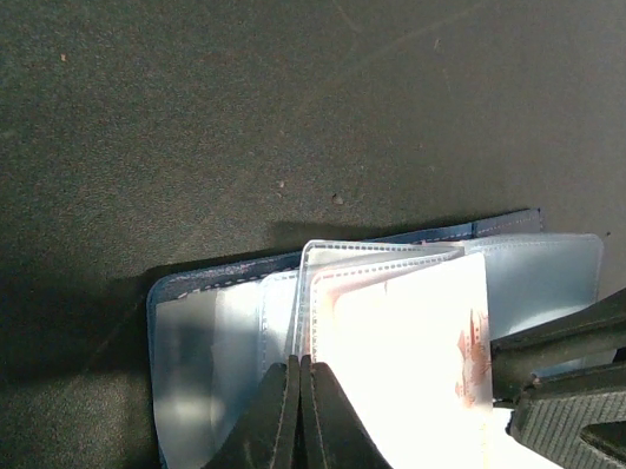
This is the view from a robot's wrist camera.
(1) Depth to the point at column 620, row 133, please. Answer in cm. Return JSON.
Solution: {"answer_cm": 24.5}
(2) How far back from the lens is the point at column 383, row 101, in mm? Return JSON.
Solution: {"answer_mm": 122}
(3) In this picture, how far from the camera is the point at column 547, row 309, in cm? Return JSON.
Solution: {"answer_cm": 15.0}
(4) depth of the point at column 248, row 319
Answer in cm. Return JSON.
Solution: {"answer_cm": 9.5}
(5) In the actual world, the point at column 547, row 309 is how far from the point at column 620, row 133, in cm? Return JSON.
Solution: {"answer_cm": 15.0}
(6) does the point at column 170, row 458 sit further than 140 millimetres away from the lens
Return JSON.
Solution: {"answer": false}
